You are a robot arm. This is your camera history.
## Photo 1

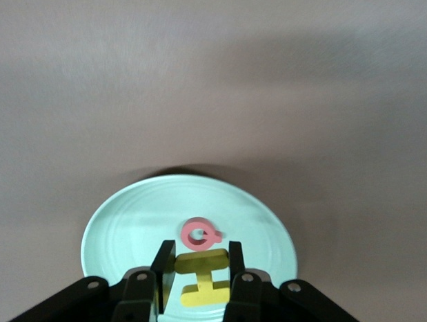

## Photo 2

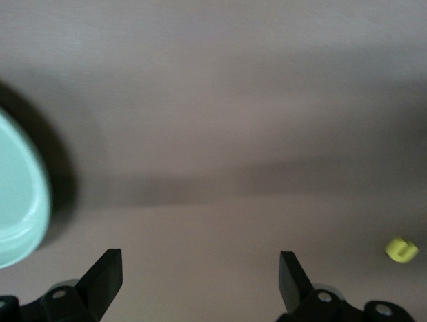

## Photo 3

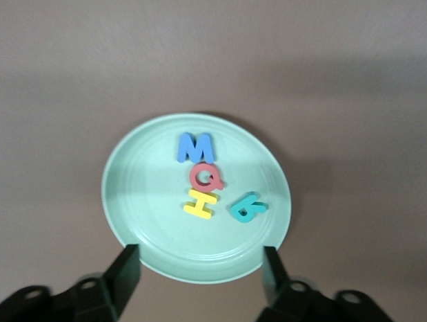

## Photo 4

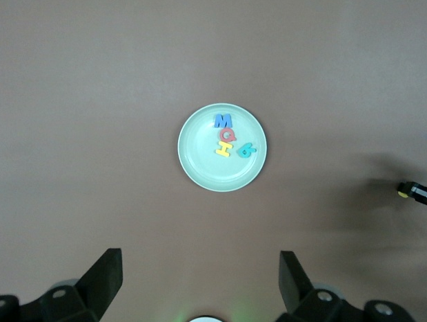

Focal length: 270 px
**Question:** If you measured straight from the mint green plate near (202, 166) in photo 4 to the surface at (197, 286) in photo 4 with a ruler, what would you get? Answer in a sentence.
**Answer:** The mint green plate near (202, 166) in photo 4 and the surface at (197, 286) in photo 4 are 32.6 cm apart.

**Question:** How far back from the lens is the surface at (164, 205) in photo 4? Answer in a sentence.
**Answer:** The surface at (164, 205) in photo 4 sits 66.4 cm from the camera.

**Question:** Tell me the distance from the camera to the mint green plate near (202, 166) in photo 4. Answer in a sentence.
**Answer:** The camera is separated from the mint green plate near (202, 166) in photo 4 by 63.4 cm.

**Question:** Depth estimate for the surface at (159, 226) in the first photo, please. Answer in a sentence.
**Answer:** The surface at (159, 226) in the first photo has a depth from the camera of 25.9 cm.

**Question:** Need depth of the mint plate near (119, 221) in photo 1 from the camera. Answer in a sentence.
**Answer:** From the lens, the mint plate near (119, 221) in photo 1 is about 25.4 cm away.

